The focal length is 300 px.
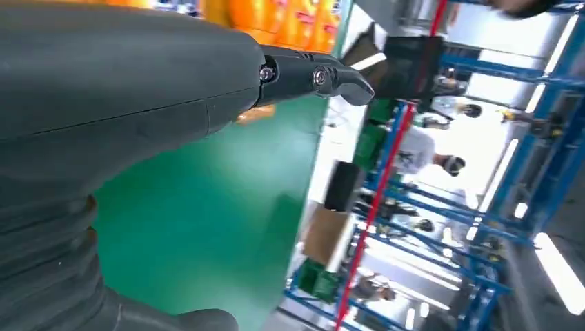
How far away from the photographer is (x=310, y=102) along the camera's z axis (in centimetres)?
74.0

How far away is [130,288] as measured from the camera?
361 millimetres
